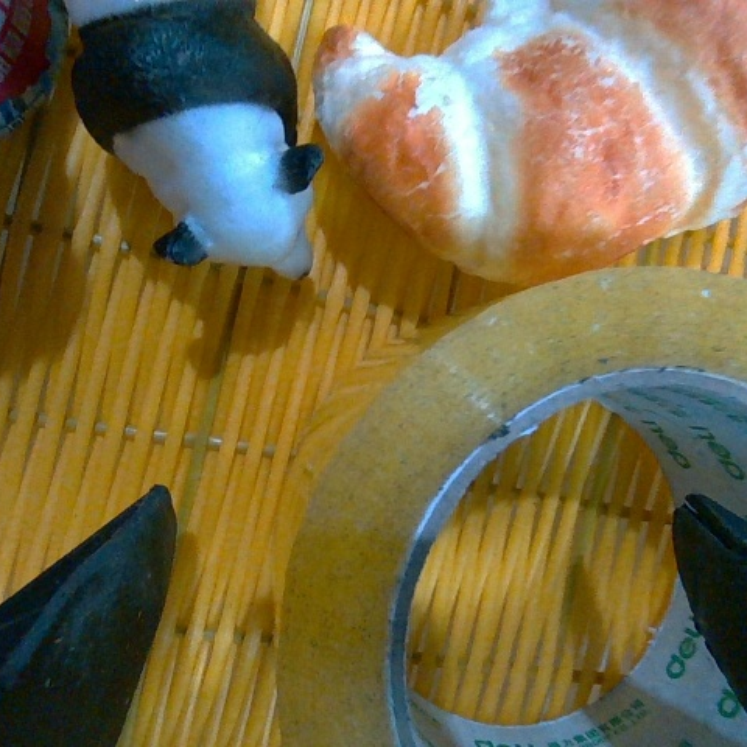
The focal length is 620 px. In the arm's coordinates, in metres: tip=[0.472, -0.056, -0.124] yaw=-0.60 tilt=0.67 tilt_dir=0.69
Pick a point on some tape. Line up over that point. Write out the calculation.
Tape: at (364, 512)
Going straight down, the gripper lands at: (416, 512)
Offset right in the picture: about -0.012 m
Offset up in the picture: about 0.002 m
Picture right, in the arm's axes = (cos(yaw), sin(yaw)) = (cos(-0.60), sin(-0.60)) = (0.825, -0.565)
Picture up, in the arm's axes = (-sin(yaw), cos(yaw)) = (0.565, 0.825)
Move = offset right * picture right + offset up * picture up = -0.012 * (0.825, -0.565) + 0.002 * (0.565, 0.825) = (-0.009, 0.008) m
Target = tip + move = (0.472, -0.056) + (-0.009, 0.008) = (0.463, -0.048) m
Length of the move = sqrt((-0.009)^2 + 0.008^2) = 0.012 m
Already lined up (within 0.02 m)? 0.012 < 0.02, so yes
